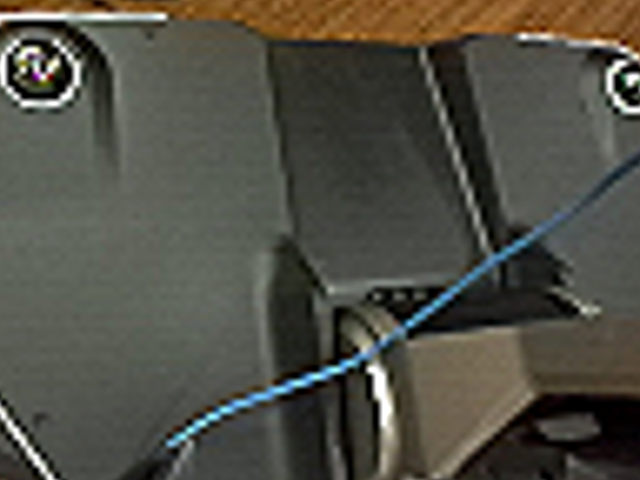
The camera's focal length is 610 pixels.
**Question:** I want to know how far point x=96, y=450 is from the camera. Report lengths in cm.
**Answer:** 37.3cm

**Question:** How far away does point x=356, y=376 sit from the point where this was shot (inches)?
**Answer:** 14.4in

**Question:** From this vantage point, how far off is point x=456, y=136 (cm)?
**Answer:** 56.3cm

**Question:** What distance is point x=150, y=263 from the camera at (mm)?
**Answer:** 409mm

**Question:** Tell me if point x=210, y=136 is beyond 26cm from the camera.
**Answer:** Yes

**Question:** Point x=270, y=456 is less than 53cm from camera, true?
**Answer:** Yes

